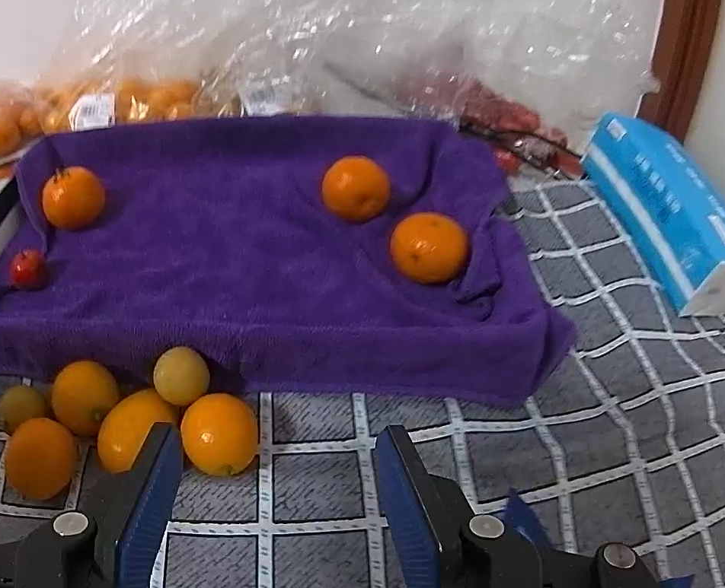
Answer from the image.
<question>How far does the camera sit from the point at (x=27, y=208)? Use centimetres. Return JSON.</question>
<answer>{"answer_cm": 25.9}</answer>
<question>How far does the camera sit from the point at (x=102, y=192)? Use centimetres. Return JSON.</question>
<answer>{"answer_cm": 26.9}</answer>
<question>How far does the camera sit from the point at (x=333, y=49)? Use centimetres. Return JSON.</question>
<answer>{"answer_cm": 32.1}</answer>
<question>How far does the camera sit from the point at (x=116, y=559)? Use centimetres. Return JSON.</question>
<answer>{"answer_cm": 6.1}</answer>
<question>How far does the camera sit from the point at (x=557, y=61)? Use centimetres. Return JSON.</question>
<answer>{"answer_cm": 38.9}</answer>
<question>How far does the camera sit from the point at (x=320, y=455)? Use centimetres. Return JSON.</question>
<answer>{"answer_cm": 19.1}</answer>
